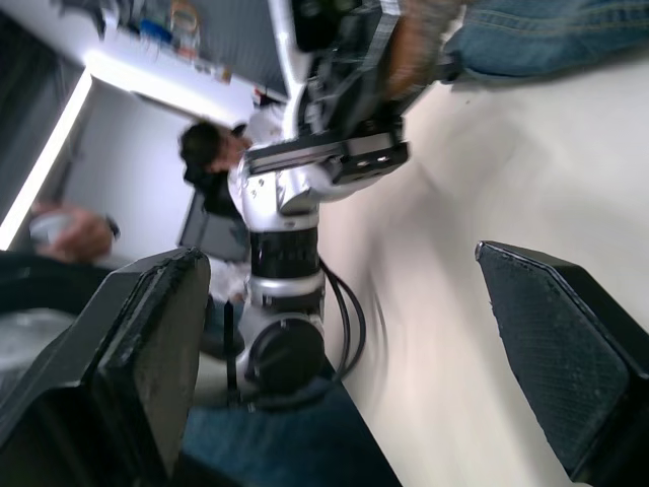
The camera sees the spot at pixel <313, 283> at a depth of 328 millimeters.
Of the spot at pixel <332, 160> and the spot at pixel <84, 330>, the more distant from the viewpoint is the spot at pixel <332, 160>.
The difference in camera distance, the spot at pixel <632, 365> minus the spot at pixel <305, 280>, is -268 millimeters.
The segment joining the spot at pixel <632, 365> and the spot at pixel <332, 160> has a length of 186 millimeters.
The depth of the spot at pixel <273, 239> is 311 millimeters.
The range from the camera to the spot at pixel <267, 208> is 303 millimeters.
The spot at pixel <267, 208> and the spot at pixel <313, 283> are 74 millimeters apart.
